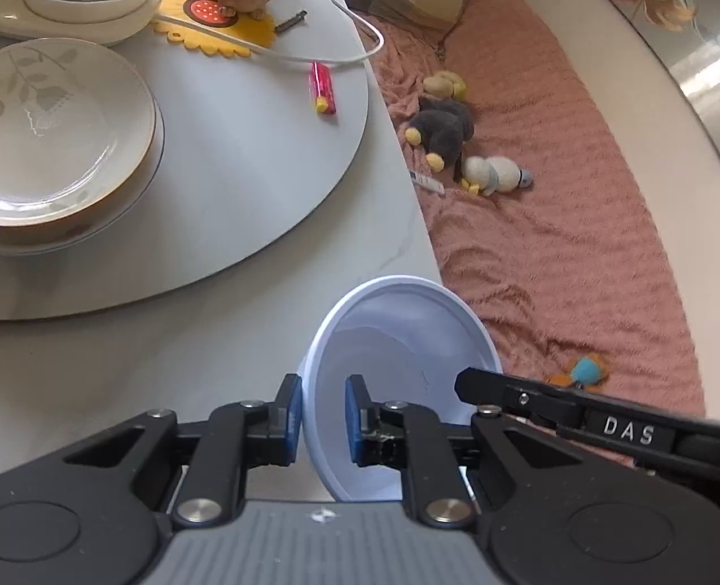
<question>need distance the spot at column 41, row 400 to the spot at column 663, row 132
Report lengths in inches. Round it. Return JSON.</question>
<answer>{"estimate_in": 69}</answer>
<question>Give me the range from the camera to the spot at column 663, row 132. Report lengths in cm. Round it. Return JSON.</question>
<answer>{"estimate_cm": 117}</answer>
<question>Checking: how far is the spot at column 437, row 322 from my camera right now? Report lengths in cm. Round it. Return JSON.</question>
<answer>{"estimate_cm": 22}</answer>
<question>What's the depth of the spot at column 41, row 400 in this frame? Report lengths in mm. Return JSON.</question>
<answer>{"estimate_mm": 222}</answer>
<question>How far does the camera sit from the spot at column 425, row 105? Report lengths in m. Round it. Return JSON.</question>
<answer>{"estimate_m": 1.27}</answer>
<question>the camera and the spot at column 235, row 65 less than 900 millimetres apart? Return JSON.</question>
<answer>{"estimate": true}</answer>
